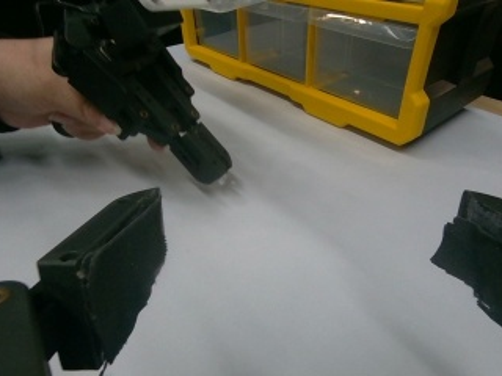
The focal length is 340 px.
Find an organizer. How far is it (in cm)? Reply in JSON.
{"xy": [377, 61], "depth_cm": 30.2}
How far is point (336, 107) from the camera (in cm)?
34.5
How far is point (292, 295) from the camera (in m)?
0.196
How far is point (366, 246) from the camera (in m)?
0.224
